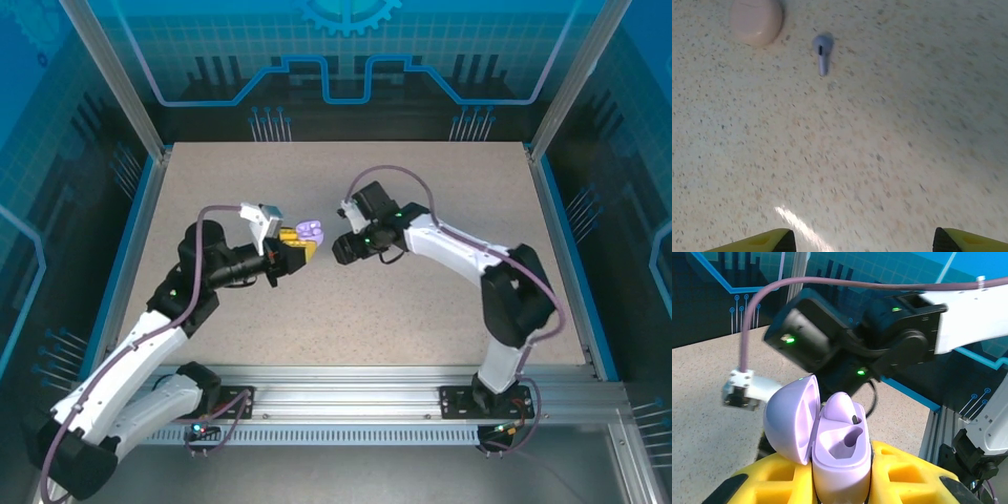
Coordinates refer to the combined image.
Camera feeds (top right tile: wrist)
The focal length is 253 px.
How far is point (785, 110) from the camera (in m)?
0.22
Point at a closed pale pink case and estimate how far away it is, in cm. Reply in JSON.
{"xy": [755, 16], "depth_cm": 21.3}
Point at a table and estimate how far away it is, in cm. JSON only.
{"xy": [943, 119], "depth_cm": 18.6}
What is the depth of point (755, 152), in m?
0.23
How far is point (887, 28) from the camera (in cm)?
20.1
